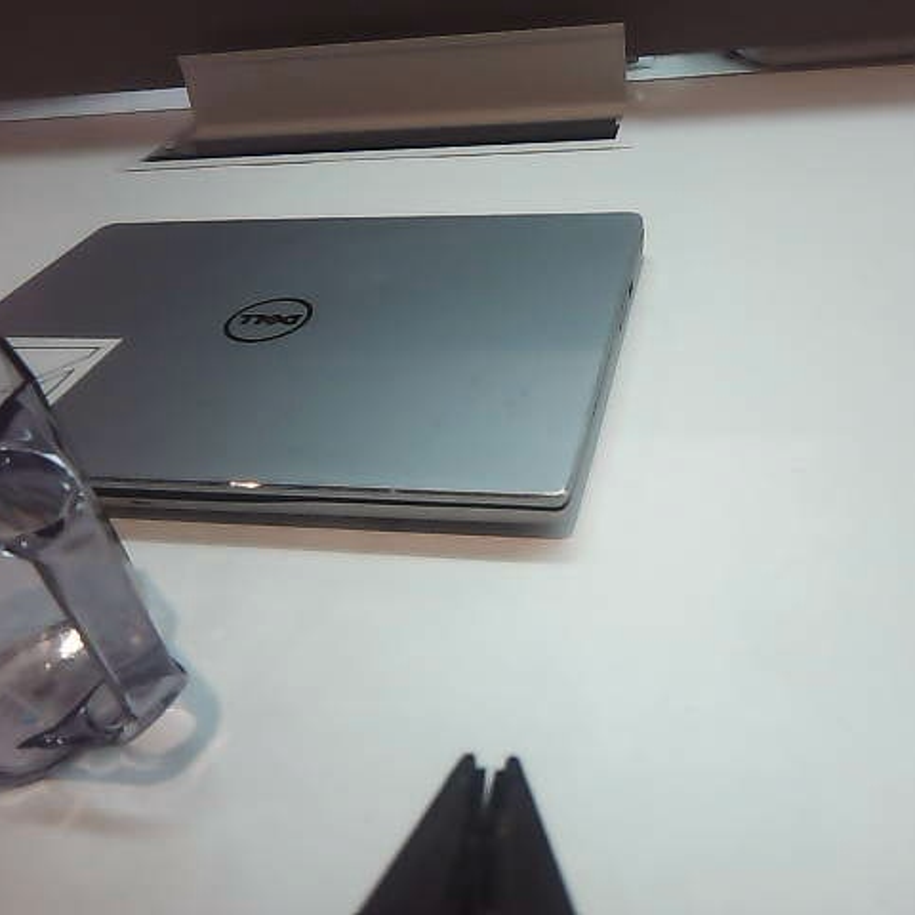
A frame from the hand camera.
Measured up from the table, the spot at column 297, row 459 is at 0.02 m.
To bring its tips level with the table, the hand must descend 0.12 m.
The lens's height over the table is 0.20 m.
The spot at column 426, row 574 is 0.00 m above the table.
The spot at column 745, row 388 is 0.00 m above the table.
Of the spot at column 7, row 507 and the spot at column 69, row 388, the spot at column 69, row 388 is lower.
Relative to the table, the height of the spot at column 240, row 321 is 0.02 m.
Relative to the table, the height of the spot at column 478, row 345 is 0.02 m.
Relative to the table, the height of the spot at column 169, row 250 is 0.02 m.
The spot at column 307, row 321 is 0.02 m above the table.
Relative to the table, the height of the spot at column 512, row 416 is 0.02 m.
